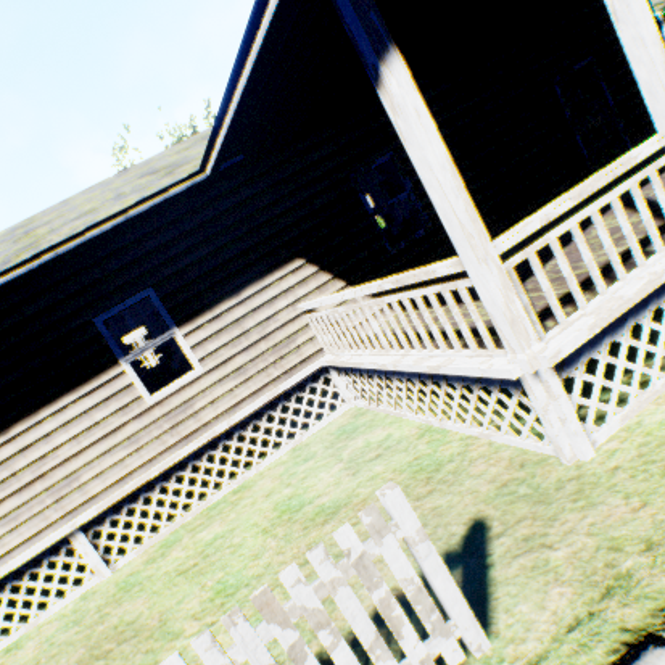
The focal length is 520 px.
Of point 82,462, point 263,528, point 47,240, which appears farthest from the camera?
point 82,462

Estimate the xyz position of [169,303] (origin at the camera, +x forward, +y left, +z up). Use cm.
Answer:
(817, 264, 45)

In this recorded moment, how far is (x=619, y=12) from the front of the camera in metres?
5.03

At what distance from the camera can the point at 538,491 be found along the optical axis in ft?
15.0

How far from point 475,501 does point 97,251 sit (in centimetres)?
645

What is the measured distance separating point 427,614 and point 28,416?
668 cm

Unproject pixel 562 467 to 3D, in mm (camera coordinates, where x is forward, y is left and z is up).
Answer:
(4714, -2046, -1229)

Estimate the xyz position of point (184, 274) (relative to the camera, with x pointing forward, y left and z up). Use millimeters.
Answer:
(8279, 2426, 919)

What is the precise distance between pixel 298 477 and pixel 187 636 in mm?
2841

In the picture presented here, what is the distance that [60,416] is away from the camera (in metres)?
7.51

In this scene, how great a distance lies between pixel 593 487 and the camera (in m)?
4.28

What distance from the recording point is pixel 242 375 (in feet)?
28.1

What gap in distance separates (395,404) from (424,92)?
5.99 m

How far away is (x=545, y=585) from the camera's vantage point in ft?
11.8

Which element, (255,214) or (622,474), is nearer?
(622,474)

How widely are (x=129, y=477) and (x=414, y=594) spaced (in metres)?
6.05

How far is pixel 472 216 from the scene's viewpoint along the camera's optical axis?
4.28m

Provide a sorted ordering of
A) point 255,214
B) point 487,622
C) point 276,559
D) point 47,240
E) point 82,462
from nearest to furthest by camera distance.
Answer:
point 487,622, point 276,559, point 47,240, point 82,462, point 255,214

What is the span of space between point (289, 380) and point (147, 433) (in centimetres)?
248

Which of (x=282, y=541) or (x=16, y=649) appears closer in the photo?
(x=282, y=541)

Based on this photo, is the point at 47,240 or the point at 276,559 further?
the point at 47,240

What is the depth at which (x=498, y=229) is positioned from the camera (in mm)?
10492

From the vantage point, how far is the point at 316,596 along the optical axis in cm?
290
